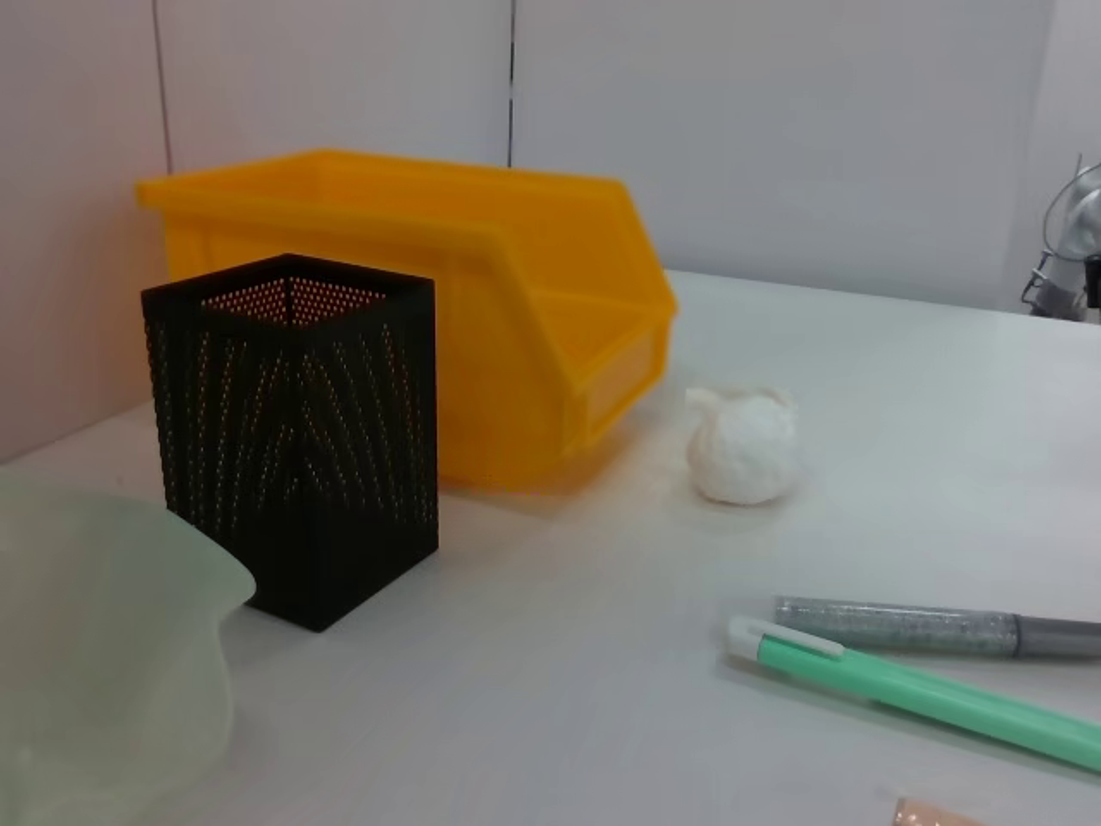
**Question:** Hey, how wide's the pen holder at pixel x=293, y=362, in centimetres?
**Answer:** about 9.6 centimetres

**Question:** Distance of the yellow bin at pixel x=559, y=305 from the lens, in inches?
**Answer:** about 21.3 inches

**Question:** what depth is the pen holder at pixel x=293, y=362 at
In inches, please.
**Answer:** about 12.7 inches

